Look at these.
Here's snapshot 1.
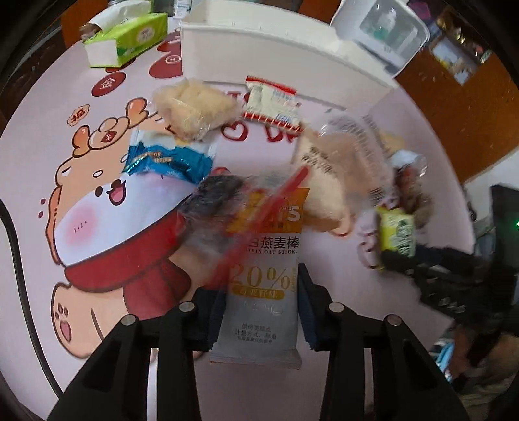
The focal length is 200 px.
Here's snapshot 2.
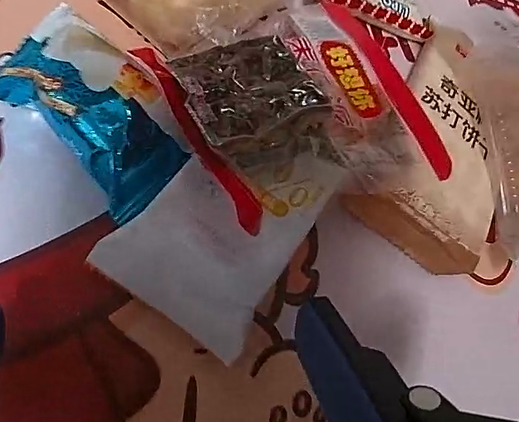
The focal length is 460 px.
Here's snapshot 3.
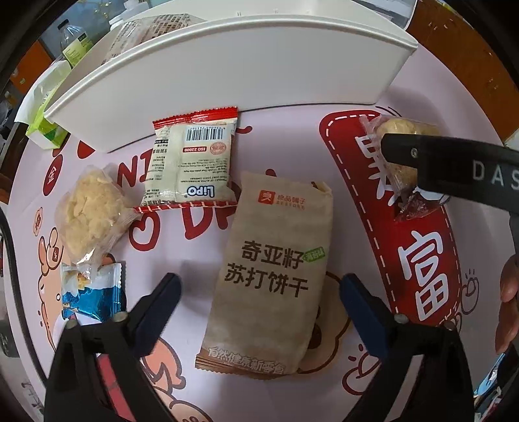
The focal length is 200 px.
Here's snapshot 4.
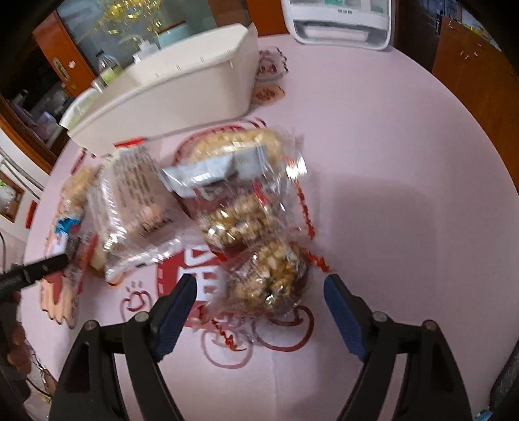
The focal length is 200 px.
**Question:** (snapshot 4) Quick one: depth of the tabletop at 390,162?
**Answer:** 0.158 m

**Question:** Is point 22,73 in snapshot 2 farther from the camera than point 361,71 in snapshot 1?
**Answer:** No

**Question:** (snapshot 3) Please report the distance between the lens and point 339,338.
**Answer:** 0.104 m

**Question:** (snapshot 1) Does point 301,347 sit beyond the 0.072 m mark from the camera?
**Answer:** Yes

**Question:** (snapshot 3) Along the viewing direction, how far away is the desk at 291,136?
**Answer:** 0.143 m

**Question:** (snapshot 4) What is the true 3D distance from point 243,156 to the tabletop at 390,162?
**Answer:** 0.144 m

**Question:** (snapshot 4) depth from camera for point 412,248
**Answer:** 0.124 m

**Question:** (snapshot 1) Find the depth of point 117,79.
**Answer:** 0.180 m

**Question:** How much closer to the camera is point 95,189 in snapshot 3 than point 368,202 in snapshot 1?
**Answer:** 0.064 m

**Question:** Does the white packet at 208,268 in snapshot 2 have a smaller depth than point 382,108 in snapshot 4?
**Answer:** Yes

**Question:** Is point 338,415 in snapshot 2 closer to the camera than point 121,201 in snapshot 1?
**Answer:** Yes

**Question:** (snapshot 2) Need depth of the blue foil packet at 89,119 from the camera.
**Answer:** 0.131 m

